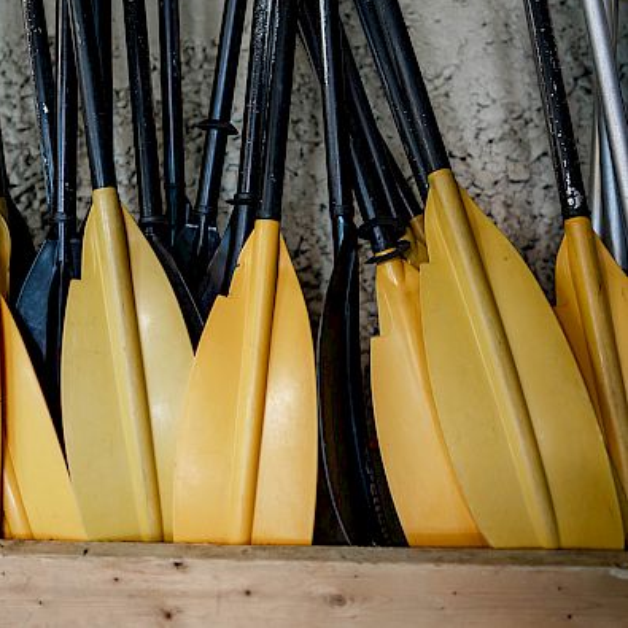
In camera coordinates, the black paddle blade near [348, 425] has a depth of 157 centimeters.
The estimated depth of the yellow paddle blade near [509, 390] from the camera is 151 centimeters.
The yellow paddle blade near [509, 390] lies at a distance from the black paddle blade near [348, 425] of about 20 centimeters.
Edge to edge, the yellow paddle blade near [509, 390] spans 17 centimeters.
In the real world, the longest dimension of the yellow paddle blade near [509, 390] is about 46 centimeters.
